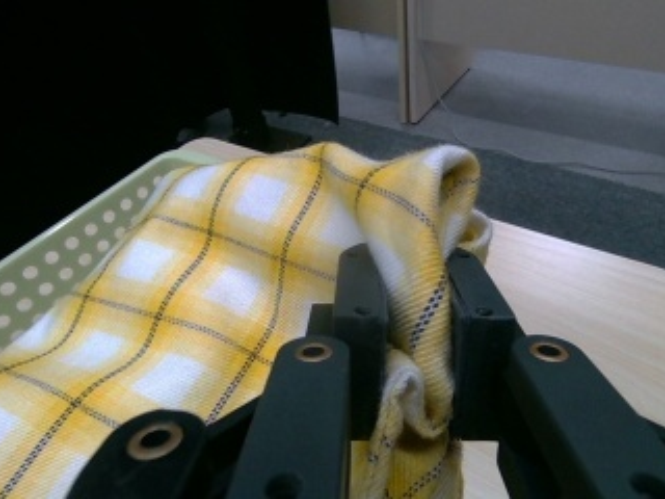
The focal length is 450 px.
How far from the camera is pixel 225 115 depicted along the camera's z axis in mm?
1799

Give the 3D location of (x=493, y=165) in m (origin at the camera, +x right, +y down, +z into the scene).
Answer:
(0.555, -0.290, 1.521)

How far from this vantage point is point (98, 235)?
0.33 meters

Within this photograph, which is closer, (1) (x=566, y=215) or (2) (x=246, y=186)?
(2) (x=246, y=186)

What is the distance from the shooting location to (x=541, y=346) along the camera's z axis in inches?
2.74

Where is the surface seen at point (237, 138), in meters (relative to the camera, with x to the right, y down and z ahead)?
(-0.340, -0.404, 1.664)

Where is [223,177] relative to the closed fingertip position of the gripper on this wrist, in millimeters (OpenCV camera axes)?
(-56, -33, 57)

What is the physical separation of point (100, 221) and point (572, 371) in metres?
0.33

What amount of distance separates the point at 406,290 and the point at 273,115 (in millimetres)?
1942

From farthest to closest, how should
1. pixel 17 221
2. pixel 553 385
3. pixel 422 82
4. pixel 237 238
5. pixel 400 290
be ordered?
pixel 422 82
pixel 17 221
pixel 237 238
pixel 400 290
pixel 553 385

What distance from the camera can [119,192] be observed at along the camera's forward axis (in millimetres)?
331

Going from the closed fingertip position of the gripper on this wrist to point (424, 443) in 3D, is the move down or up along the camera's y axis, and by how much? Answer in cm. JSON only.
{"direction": "down", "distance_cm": 2.8}

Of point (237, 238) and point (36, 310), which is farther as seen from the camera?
point (36, 310)

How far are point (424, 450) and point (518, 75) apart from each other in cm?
219.5

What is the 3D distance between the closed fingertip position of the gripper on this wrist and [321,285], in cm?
3.2

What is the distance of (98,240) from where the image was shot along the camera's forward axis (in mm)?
330

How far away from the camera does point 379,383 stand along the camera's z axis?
0.240ft

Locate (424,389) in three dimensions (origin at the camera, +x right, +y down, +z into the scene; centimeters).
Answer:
(1.6, 2.4, 7.7)

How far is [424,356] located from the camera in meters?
0.08

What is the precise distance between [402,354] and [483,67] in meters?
2.25

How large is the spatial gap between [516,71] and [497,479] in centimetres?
210.7

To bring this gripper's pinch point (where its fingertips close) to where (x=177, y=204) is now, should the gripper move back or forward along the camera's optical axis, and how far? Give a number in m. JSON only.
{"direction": "forward", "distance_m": 0.058}

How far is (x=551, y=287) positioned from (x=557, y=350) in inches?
10.89

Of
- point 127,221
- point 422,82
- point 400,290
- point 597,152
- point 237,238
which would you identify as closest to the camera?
point 400,290

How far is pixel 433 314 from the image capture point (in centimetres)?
7.9

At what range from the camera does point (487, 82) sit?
194.5cm

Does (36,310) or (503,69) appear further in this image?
(503,69)
